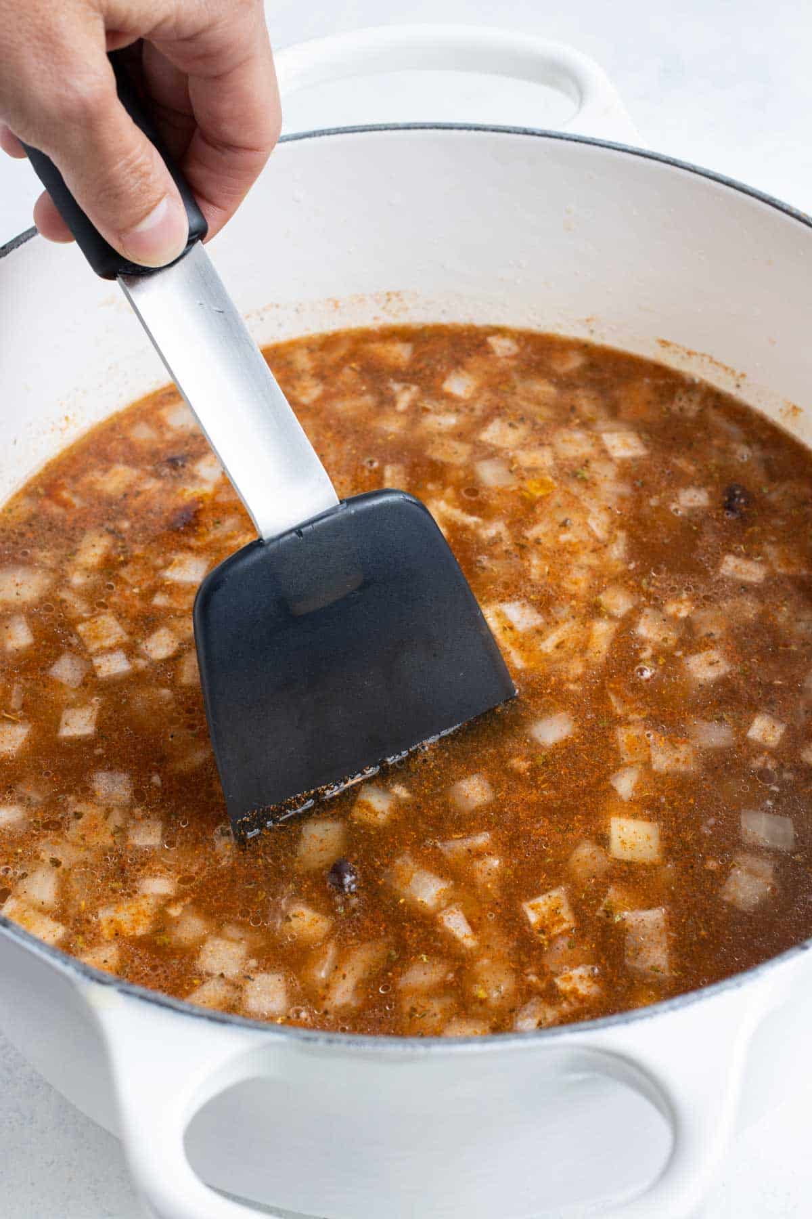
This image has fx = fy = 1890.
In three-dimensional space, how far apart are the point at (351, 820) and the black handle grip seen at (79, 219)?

approx. 17.8 cm

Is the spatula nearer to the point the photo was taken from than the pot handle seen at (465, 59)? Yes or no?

yes

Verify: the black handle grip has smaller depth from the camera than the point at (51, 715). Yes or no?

yes

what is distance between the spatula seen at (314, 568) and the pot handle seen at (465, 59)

approx. 20.5 cm

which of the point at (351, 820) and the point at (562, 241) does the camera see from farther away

the point at (562, 241)

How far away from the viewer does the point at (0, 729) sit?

approx. 55.1 cm

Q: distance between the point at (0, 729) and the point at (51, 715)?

approx. 1.5 cm

